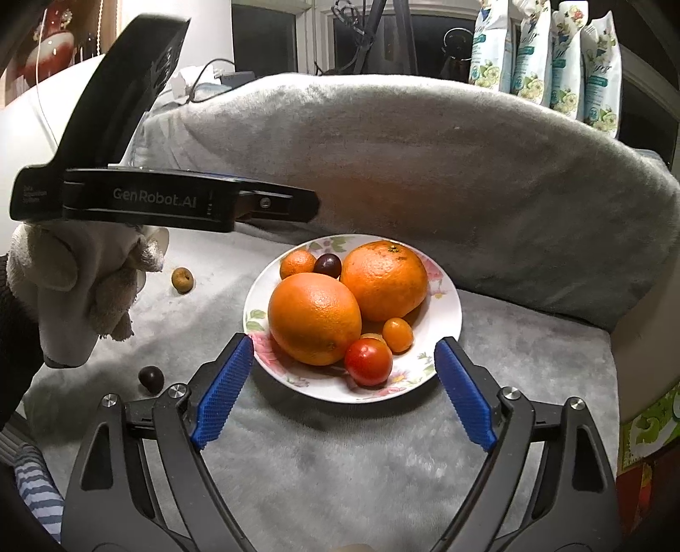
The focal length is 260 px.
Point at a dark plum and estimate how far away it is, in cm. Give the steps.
Pixel: (327, 264)
Edges: (316, 261), (341, 268)
Apparent size = sqrt((341 - 316)^2 + (268 - 261)^2) = 26 px
Physical size: about 2.2 cm
Depth = focal length * physical size / apparent size = 260 * 2.2 / 26 = 22.0 cm
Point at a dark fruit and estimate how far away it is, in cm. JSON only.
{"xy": [151, 379], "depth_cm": 16.1}
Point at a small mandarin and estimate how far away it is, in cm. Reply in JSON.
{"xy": [298, 263], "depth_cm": 21.8}
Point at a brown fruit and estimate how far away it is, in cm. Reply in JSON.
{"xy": [182, 279], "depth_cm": 25.2}
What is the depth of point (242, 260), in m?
0.300
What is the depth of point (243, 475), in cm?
12.3
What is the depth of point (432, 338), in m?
0.188
